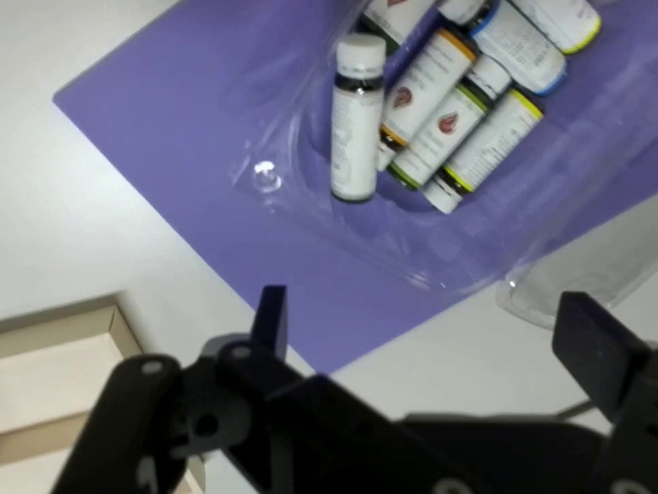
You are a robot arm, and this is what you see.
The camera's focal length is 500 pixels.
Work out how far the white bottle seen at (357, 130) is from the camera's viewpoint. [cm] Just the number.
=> 24.0
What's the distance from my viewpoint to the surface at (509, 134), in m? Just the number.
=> 0.276
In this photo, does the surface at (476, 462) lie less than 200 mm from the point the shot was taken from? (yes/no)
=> yes
